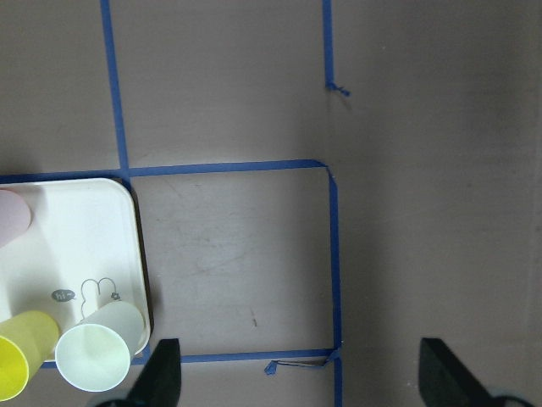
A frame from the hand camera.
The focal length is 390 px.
* **fingertips to the yellow cup:** 34 centimeters.
